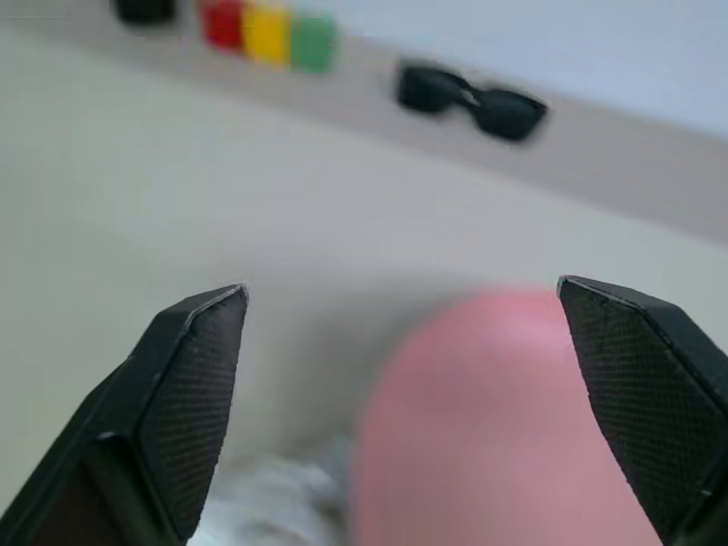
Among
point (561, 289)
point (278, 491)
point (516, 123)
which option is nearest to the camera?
point (561, 289)

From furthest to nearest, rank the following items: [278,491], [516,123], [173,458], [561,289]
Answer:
[516,123] → [278,491] → [561,289] → [173,458]

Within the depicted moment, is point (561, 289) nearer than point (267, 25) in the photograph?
Yes

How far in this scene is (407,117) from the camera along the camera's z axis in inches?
15.42

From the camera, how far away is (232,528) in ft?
0.49

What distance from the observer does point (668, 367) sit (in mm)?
66

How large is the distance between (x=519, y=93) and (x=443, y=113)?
0.234ft

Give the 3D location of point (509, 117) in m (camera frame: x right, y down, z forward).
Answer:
(0.132, -0.137, 0.395)

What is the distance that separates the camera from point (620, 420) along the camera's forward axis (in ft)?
0.26

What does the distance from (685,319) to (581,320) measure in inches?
0.86

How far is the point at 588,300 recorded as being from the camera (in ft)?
0.29

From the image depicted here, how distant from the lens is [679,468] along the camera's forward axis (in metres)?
0.06

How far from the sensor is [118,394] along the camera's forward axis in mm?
60

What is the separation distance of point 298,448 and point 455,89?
13.32 inches

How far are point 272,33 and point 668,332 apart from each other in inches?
16.85

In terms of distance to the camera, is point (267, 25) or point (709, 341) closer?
point (709, 341)

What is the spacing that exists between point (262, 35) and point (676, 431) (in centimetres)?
44.2

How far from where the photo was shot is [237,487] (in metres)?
0.16

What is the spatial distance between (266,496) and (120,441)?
118 millimetres

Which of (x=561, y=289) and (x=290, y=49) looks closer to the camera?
(x=561, y=289)

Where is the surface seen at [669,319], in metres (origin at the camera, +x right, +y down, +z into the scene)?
(0.050, 0.007, 0.072)

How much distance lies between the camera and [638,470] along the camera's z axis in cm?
7.3

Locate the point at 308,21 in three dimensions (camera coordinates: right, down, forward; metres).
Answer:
(-0.046, -0.229, 0.404)
